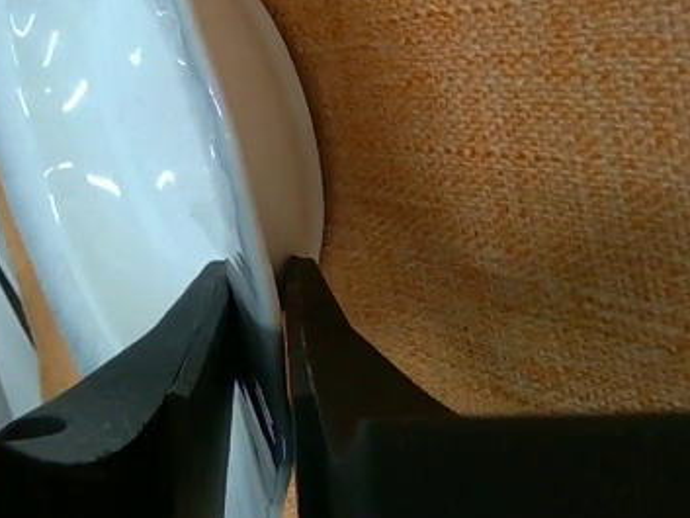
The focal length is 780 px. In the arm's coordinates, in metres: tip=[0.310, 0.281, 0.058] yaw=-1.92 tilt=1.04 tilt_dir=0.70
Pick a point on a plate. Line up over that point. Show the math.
Plate: pixel (112, 112)
Going straight down, the gripper lands at: (348, 244)
Error right in the image ~ -0.084 m
Error up in the image ~ 0.008 m
Image right, in the arm's axes = (cos(yaw), sin(yaw)) = (cos(-1.92), sin(-1.92)) = (-0.342, -0.940)
Image up, in the arm's axes = (-sin(yaw), cos(yaw)) = (0.940, -0.342)
Move = error right * image right + error up * image up = -0.084 * (-0.342, -0.940) + 0.008 * (0.940, -0.342) = (0.036, 0.076) m
New position = tip + move = (0.310, 0.281) + (0.036, 0.076) = (0.346, 0.357) m
Length of the move = sqrt(0.036**2 + 0.076**2) = 0.084 m
Lined up to begin with (within 0.02 m)? 0.084 >= 0.02, so no
